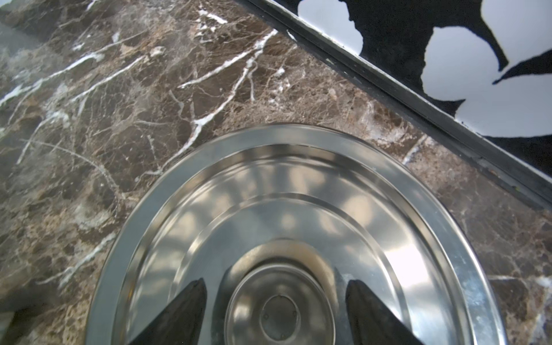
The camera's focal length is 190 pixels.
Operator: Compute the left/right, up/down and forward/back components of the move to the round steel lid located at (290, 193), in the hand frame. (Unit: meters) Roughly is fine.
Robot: 0.01 metres to the right, 0.01 metres up, 0.06 metres forward
